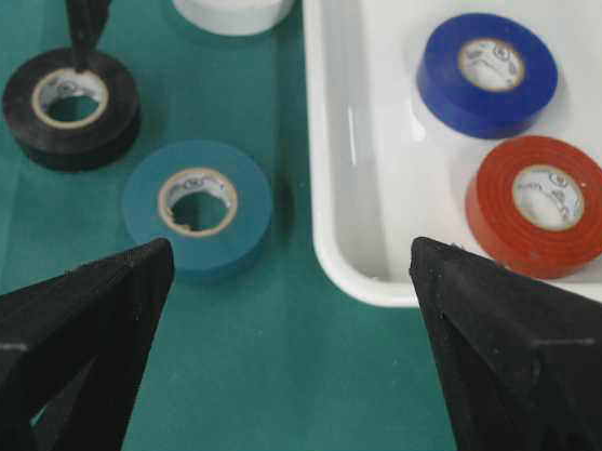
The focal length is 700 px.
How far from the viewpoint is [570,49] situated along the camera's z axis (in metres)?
0.425

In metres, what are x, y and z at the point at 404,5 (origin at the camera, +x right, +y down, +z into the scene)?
(0.063, -0.133, 0.428)

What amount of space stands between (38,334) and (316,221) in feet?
0.719

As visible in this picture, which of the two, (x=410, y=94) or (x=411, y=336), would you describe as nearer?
(x=411, y=336)

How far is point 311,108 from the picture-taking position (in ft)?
1.101

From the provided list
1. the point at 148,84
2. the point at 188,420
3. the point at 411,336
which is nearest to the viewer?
the point at 188,420

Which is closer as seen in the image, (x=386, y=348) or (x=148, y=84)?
(x=386, y=348)

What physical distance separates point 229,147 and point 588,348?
0.275 meters

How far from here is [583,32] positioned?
0.433 meters

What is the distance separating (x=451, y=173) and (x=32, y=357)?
309 millimetres

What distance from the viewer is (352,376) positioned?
0.318 meters

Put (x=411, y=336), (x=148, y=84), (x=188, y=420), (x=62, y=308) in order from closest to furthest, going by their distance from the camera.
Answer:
(x=62, y=308), (x=188, y=420), (x=411, y=336), (x=148, y=84)

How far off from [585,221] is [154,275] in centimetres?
26.5

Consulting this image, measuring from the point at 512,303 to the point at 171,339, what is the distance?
0.234 m

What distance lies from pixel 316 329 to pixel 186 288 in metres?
0.064

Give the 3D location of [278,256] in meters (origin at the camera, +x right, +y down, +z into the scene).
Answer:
(-0.011, 0.015, 0.342)

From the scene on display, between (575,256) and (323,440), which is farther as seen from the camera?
(575,256)

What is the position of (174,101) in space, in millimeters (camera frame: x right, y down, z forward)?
(-68, -67, 379)

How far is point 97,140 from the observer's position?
1.120 ft

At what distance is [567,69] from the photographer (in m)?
0.417

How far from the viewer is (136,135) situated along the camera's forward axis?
0.364 metres

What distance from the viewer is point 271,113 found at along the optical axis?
0.382 meters

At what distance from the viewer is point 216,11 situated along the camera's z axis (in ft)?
1.287
